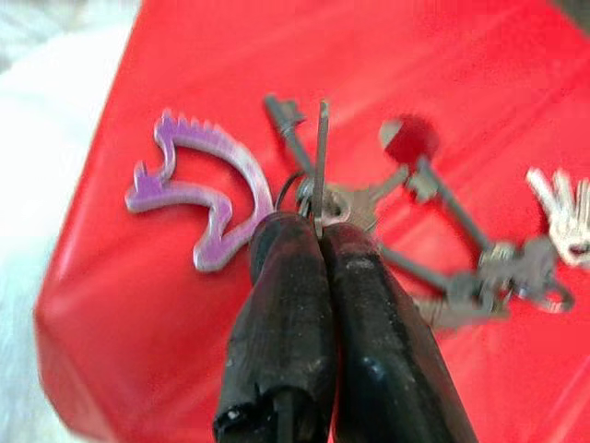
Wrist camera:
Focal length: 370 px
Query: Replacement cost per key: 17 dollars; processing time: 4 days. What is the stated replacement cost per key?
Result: The stated replacement cost is 17 dollars per key.
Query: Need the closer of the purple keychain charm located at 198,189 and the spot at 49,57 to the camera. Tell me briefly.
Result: I'd say the purple keychain charm located at 198,189.
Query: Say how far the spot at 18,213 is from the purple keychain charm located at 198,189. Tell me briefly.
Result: About 0.493 m.
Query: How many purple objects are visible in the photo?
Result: One purple object
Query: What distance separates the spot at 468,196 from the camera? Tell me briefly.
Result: Depth: 0.157 m.
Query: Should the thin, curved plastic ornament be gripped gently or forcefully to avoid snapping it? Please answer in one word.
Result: Gently
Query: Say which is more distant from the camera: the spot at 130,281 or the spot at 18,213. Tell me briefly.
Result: Looks like the spot at 18,213.
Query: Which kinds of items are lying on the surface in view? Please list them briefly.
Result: Metal keys and a purple animal-shaped ornament
